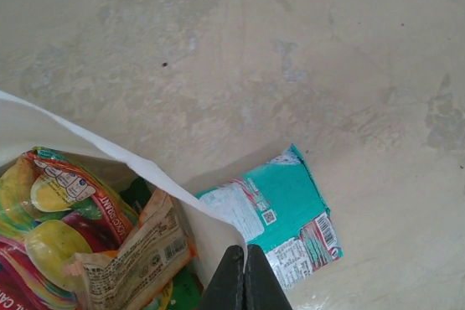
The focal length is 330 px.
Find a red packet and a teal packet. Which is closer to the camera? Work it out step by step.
Red packet: at (8, 284), depth ~ 16.8 cm
Teal packet: at (281, 213), depth ~ 32.2 cm
Compare the depths: 16.8 < 32.2
Answer: red packet
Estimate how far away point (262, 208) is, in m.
0.319
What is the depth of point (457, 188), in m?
0.429
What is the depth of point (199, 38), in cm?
37.2
